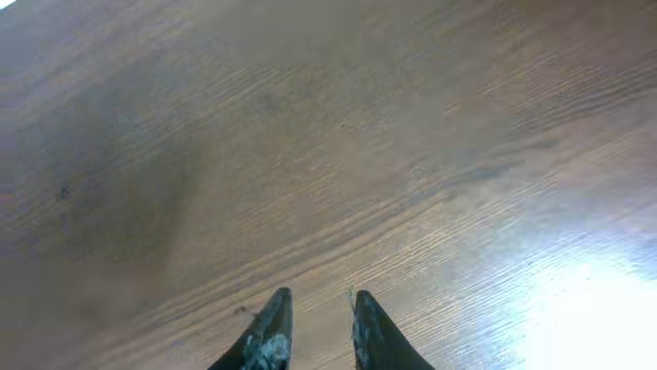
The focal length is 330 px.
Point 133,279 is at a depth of 0.30 metres.
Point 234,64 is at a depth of 0.33 metres.
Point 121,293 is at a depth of 0.30 metres.
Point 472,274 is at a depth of 0.27 metres.
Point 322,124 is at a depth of 0.31 metres.
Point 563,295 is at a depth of 0.26 metres.
